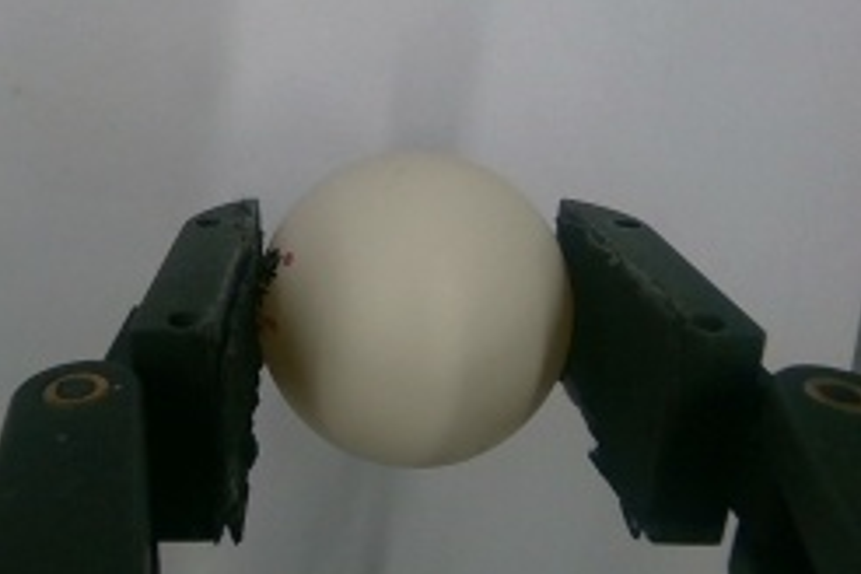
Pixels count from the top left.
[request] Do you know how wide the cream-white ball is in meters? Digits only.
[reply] 0.035
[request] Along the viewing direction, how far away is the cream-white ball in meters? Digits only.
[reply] 0.074
